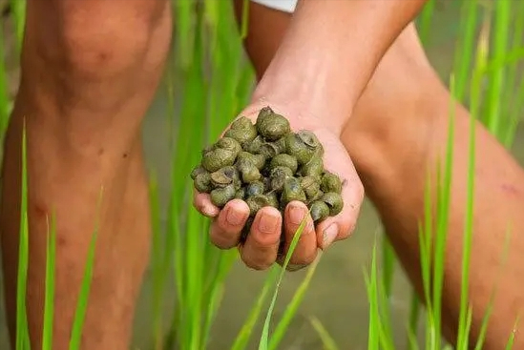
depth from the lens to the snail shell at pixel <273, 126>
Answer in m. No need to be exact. approx. 1.08 meters
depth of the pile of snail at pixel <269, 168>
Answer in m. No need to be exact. approx. 1.09 meters
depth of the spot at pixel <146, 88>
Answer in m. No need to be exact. approx. 1.23 meters
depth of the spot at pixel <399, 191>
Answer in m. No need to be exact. approx. 1.30 meters
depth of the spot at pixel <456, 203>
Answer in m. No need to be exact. approx. 1.29 meters
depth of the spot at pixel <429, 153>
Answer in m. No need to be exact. approx. 1.28 meters
